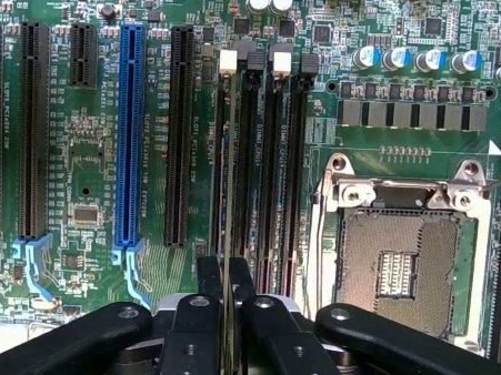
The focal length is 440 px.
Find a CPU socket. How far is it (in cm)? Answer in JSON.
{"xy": [406, 259], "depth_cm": 18.6}
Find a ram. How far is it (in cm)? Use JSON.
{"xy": [226, 163], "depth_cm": 18.3}
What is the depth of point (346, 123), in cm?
18.0
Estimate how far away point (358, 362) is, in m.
0.098
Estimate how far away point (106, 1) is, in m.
0.183
